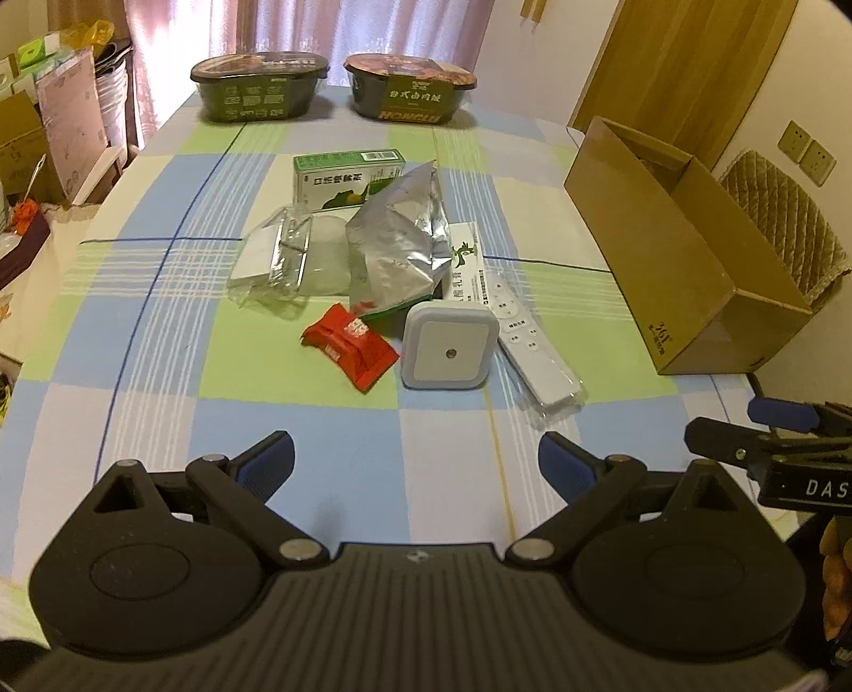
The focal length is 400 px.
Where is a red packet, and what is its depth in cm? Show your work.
Position in the image: (362, 354)
Opposite edges: (318, 321), (382, 373)
Apparent span = sqrt((382 - 318)^2 + (373 - 321)^2) = 82 px
Physical span ≈ 6.3 cm
Distance = focal length * physical span / apparent span = 400 * 6.3 / 82 = 30.7 cm
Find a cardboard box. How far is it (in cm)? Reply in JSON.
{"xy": [708, 291], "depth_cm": 28.8}
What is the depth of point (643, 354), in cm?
37.2
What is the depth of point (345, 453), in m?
0.26
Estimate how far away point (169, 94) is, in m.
1.13
